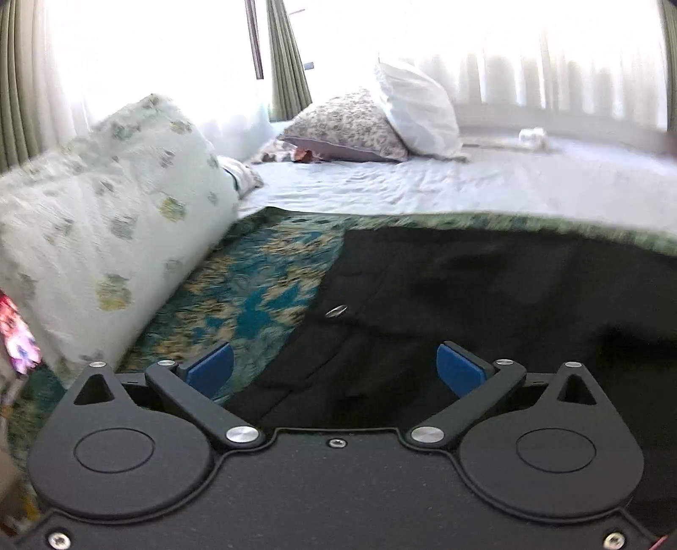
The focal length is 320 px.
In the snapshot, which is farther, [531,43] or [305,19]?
[305,19]

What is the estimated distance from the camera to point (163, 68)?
0.978 m

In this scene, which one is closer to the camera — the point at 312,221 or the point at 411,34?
the point at 312,221

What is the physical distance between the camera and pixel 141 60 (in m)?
0.876

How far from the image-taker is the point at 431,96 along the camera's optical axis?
846mm

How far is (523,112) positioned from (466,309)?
56.05 inches

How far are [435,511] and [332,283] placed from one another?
0.320m

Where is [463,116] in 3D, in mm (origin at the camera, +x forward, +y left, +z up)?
(1315, -609, 717)

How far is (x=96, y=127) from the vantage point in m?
0.408

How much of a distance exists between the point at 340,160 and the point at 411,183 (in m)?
0.404

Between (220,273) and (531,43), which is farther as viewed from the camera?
(531,43)

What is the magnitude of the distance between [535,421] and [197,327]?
352 millimetres

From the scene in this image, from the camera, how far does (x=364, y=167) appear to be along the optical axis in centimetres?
87.3

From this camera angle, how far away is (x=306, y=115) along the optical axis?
0.963 meters

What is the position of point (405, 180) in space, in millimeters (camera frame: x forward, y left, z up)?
(707, -159, 196)

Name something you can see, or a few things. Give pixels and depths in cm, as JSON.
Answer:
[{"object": "large pale flowered pillow", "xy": [110, 228], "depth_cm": 31.5}, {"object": "silver button", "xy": [336, 311], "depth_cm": 30.4}]

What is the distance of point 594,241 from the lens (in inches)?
14.07

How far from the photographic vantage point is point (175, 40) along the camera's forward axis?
1.001 metres
